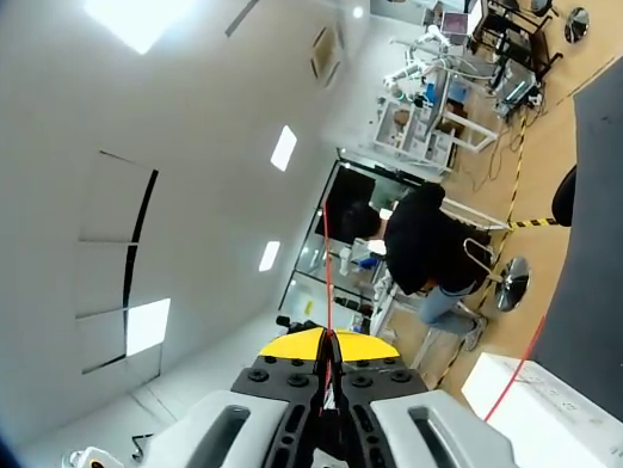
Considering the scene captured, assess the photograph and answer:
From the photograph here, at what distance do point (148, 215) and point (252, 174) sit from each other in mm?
1606

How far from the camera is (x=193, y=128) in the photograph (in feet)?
5.977

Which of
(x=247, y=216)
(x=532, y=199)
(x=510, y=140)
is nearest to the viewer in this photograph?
(x=532, y=199)

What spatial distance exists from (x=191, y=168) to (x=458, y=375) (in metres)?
2.760

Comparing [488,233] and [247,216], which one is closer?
[488,233]

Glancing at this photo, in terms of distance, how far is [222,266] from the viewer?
3.257m

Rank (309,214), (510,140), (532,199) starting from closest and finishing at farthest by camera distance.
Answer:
1. (532,199)
2. (510,140)
3. (309,214)

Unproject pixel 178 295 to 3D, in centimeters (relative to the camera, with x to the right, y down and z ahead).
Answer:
(-149.3, 69.6, 247.9)

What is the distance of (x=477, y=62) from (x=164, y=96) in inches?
108.96

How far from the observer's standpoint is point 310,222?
596.9cm

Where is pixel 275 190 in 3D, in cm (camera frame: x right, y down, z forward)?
(-57.6, -67.9, 388.9)

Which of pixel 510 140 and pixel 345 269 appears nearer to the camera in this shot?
pixel 510 140

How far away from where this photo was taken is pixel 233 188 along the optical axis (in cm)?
281.0

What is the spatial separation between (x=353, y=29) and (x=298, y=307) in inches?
246.83

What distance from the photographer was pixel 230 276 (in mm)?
3598

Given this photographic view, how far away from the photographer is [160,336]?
7.326 ft

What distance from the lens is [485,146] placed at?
234.4cm

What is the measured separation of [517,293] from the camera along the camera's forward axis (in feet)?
3.733

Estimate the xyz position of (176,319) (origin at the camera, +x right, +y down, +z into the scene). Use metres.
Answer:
(-1.605, 1.013, 2.540)

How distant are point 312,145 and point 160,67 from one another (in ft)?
11.452

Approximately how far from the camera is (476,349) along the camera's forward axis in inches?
53.45

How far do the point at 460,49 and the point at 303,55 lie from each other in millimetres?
2024

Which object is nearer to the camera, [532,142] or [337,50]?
[532,142]
